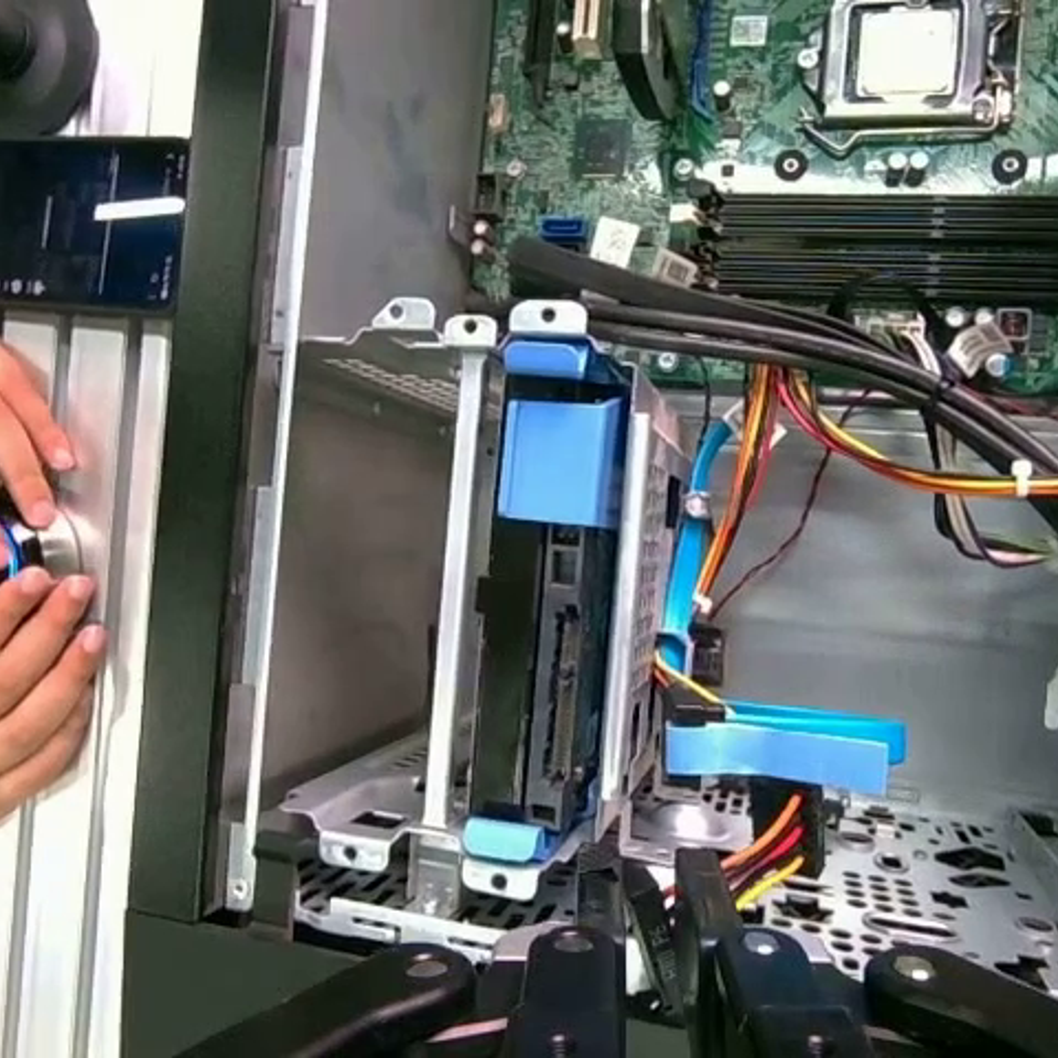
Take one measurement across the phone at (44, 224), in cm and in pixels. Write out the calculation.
Real span ≈ 7.8 cm
Edge pixels: (44, 306), (45, 139)
Span in pixels = √((45 − 44)² + (306 − 139)²) = 167 px
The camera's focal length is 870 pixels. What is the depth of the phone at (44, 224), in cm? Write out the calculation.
Depth = focal length × real span / span in pixels = 870 × 7.8 / 167 = 40.6 cm
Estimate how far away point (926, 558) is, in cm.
32.3
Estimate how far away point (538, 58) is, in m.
0.33
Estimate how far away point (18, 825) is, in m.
0.41
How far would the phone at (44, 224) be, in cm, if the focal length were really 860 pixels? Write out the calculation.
Depth = focal length × real span / span in pixels = 860 × 7.8 / 167 = 40.2 cm
